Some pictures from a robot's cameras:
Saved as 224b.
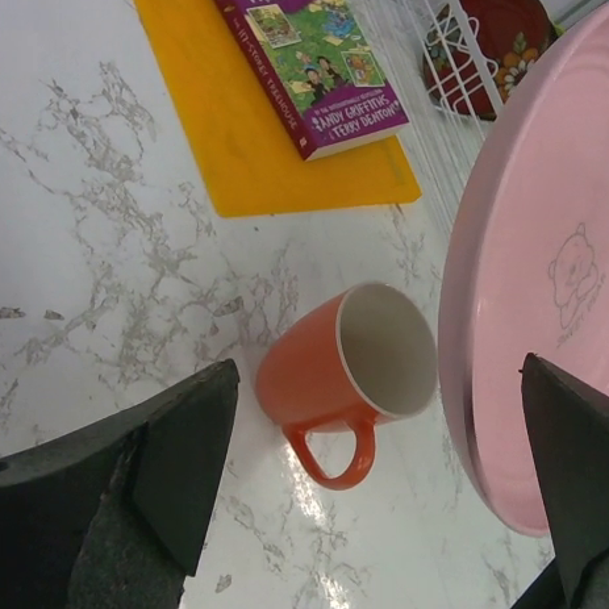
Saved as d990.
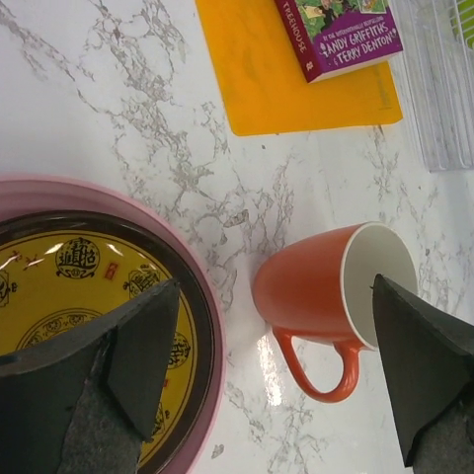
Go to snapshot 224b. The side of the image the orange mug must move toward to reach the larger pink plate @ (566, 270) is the right.
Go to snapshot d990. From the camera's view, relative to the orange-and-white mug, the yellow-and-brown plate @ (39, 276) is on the left.
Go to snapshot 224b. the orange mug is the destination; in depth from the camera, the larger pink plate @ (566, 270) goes farther
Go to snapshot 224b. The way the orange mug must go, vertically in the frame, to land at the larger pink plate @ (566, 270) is up.
